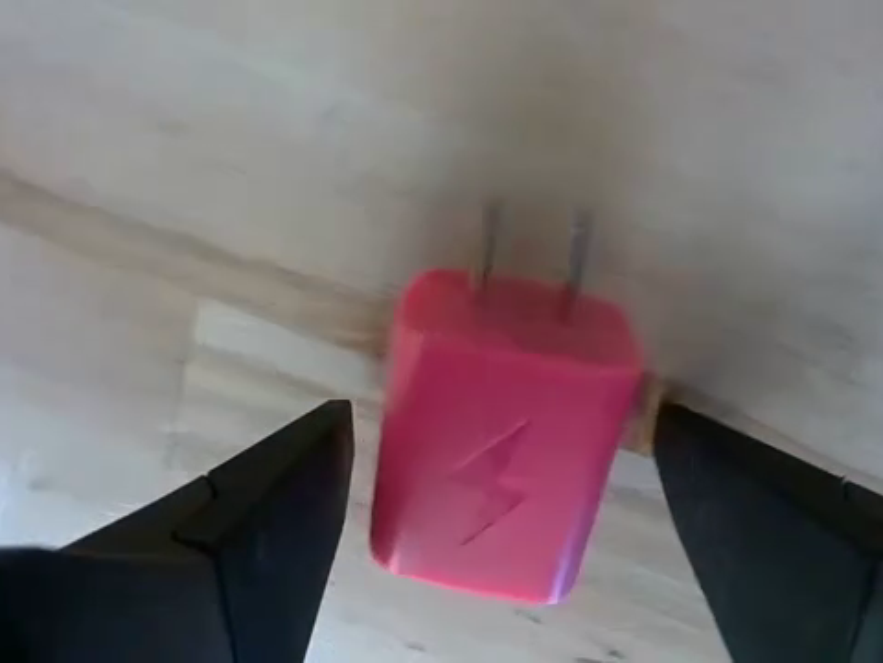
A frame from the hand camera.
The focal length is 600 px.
Q: Give me the side offset to the red plug-shaped block at <499, 442>, measured from the fingertips. [mm] Roughly is fine.
A: 4 mm left.
